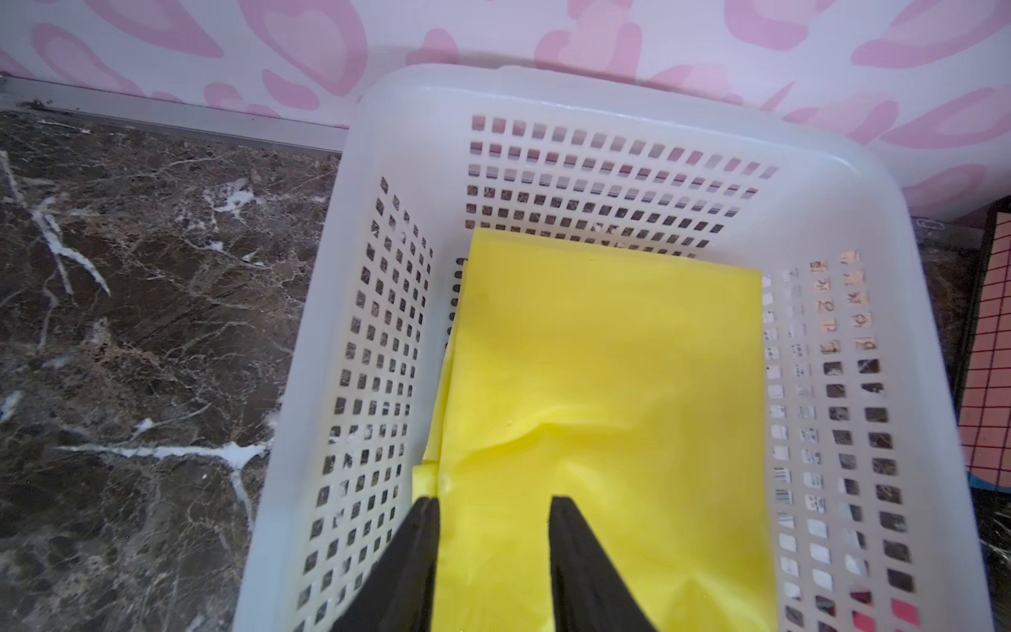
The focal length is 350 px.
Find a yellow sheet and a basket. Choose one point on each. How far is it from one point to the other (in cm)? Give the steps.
Yellow sheet: at (605, 402), depth ≈ 18.4 cm
Basket: at (521, 150), depth ≈ 18.2 cm
Difference across the image ≈ 12.9 cm
Depth difference = 18.4 - 18.2 = 0.2 cm
Distance = sqrt(difference across the image^2 + depth difference^2) = sqrt(12.9^2 + 0.2^2) = 12.9 cm
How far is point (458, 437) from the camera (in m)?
0.17
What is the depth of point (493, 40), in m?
0.19
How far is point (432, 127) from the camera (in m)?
0.17
